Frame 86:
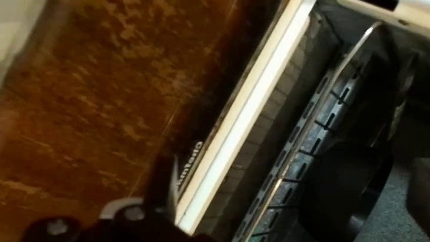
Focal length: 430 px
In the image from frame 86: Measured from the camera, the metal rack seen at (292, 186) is 34.6 centimeters away.
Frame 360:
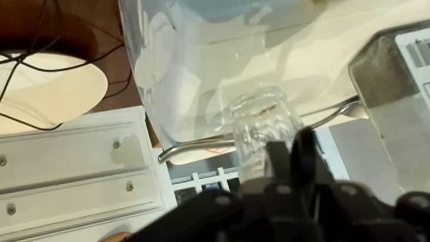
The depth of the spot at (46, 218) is 148.9 centimeters.
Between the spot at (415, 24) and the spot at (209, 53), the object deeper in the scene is the spot at (415, 24).
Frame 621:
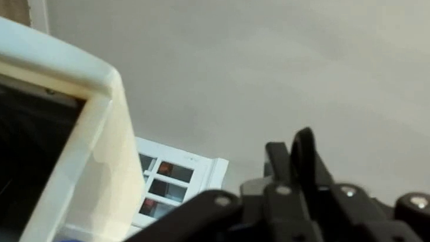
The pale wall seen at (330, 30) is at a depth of 167.6 centimeters.
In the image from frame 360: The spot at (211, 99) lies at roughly 24.4 centimeters from the camera.
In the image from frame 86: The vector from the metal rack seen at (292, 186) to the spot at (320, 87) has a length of 8.2 centimeters.
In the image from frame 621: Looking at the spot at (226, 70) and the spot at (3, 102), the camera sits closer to the spot at (3, 102).
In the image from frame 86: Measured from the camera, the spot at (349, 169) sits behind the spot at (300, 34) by 4.0 centimeters.
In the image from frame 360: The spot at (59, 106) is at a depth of 59.9 centimeters.
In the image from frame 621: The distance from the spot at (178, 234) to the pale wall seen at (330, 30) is 168.0 centimeters.
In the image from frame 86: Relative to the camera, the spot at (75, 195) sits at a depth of 22.6 centimeters.
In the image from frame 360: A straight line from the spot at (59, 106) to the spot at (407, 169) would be 49.2 centimeters long.
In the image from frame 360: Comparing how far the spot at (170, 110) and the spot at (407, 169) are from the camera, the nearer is the spot at (407, 169).
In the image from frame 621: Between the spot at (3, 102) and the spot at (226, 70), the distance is 164.9 centimeters.
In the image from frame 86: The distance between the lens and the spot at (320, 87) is 34.2 centimeters.
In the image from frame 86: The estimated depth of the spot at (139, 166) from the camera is 25.7 centimeters.
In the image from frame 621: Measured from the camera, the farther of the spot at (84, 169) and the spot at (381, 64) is the spot at (381, 64).
